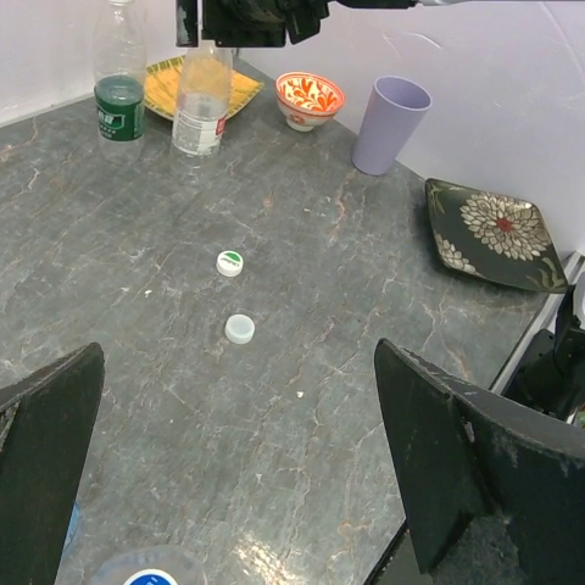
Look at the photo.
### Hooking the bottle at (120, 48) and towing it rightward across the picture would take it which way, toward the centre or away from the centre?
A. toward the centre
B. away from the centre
A

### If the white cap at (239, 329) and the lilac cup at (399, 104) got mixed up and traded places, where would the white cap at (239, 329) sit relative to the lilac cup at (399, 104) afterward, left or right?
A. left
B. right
B

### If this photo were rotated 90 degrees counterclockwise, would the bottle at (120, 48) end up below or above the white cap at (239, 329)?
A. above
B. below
B

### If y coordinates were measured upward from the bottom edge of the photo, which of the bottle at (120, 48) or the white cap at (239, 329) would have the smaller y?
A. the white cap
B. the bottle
A

